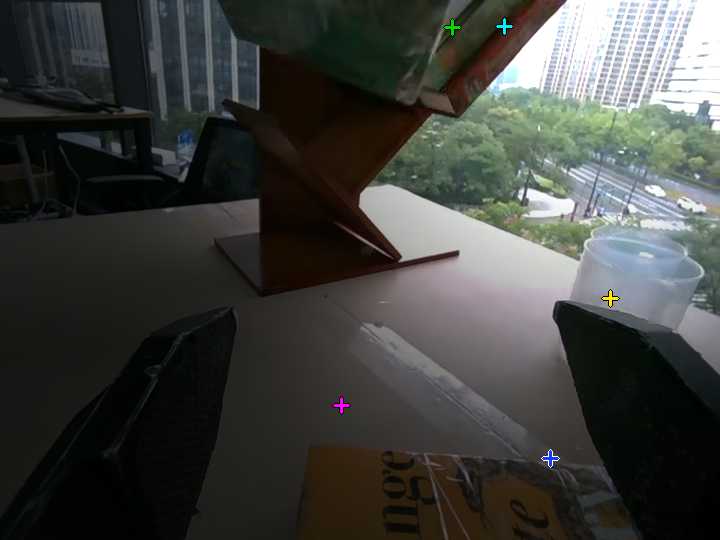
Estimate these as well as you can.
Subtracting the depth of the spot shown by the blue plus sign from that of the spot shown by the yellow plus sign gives 4 in.
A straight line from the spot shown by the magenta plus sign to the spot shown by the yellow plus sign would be 10 in long.
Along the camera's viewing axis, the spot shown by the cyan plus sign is 17 in out.
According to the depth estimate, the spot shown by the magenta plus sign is 12 in from the camera.
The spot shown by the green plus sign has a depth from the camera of 16 in.
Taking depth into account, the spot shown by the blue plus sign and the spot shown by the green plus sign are 14 in apart.
